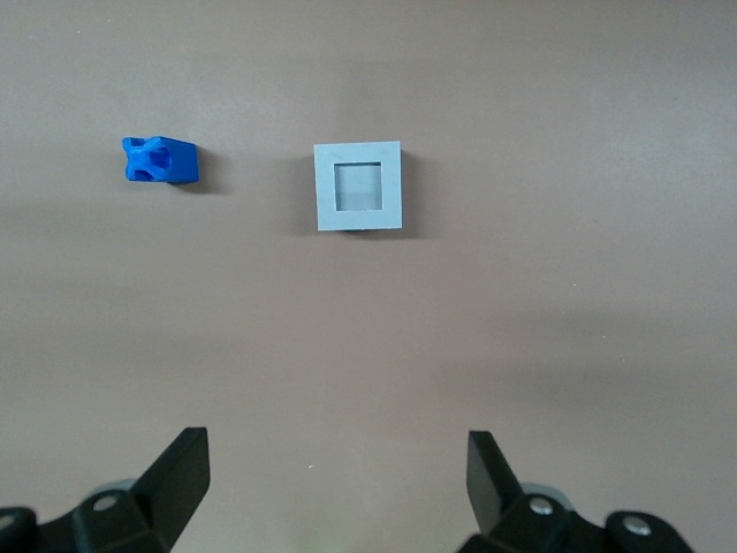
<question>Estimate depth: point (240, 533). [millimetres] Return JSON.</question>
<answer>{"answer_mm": 639}</answer>
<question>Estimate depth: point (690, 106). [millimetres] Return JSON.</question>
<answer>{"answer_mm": 510}</answer>
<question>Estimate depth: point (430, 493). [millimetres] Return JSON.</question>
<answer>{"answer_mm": 612}</answer>
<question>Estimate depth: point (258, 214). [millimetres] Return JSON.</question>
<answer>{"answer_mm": 559}</answer>
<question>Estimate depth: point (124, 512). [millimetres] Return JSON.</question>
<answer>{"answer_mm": 96}</answer>
